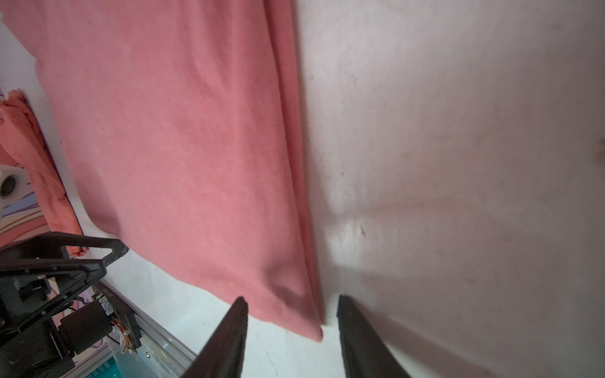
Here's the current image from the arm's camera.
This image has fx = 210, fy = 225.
What distance is the surface at (417,225) from the camera at in mm? A rough figure will do.
69
depth from camera for the surface at (232,174)
Report lengths in mm. A rough figure will do.
89
The surface at (269,304) — depth in mm? A rough figure will do.
109
Q: distance between the surface at (269,304) and the surface at (232,174) in mm? A rough figure will do.
66
Please report the distance between the lens and the surface at (294,216). Report lengths in mm. A rough figure will do.
87
i need the depth for the surface at (278,146)
Report lengths in mm. A rough figure will do.
77
Which is nearer to the camera, would you say: the surface at (384,111) or the surface at (125,317)?
surface at (384,111)
